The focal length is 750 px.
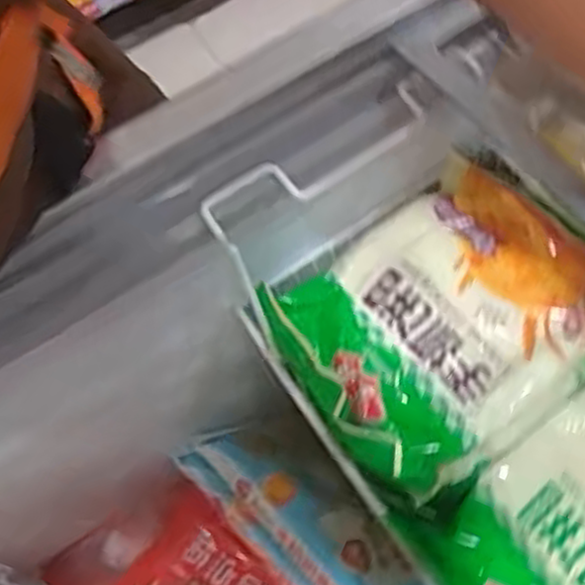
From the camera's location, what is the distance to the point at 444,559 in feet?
1.74

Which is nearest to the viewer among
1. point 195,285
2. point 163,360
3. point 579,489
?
point 579,489

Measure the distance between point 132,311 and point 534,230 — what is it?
322 mm

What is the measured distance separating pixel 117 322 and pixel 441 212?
27.3 centimetres

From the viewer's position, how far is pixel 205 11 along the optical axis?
1764 mm

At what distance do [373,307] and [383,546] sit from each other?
25.2cm

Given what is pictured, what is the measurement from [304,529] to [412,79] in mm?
410

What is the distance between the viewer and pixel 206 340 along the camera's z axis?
2.251 ft

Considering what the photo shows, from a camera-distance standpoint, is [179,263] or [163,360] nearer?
[179,263]

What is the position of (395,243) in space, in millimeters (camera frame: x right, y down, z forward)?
(89, -41, 643)

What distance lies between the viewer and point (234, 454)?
0.75 metres

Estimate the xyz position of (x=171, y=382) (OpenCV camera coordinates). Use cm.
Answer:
(-10.3, 8.2, 70.9)

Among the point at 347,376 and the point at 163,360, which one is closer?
the point at 347,376

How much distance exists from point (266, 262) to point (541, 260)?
0.23 m

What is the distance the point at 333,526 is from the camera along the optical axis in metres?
0.70

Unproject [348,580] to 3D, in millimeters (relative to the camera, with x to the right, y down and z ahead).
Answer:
(51, 259, 669)

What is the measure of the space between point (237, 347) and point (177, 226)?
0.641ft

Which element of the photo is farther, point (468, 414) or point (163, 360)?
point (163, 360)

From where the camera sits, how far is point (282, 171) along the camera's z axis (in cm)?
57.2

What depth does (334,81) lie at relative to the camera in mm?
584

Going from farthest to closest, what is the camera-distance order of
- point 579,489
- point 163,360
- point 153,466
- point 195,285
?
point 153,466, point 163,360, point 195,285, point 579,489

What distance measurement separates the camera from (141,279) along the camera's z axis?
1.897ft

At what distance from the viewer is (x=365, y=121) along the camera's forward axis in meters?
0.59
